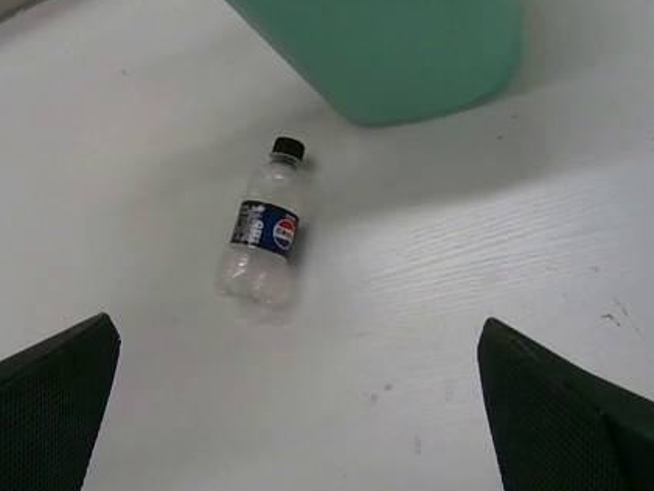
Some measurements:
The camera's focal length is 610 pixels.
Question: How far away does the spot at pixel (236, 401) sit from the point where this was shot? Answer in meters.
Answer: Depth: 0.560 meters.

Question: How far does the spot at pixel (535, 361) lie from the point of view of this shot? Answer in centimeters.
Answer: 11.2 centimeters.

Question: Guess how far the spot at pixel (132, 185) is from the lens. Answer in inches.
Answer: It's 26.7 inches away.

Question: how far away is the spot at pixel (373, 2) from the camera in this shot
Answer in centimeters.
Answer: Depth: 39.4 centimeters.

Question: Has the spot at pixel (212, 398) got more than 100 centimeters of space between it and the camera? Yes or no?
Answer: No

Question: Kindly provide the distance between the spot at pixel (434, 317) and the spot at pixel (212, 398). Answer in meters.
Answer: approx 0.224 meters

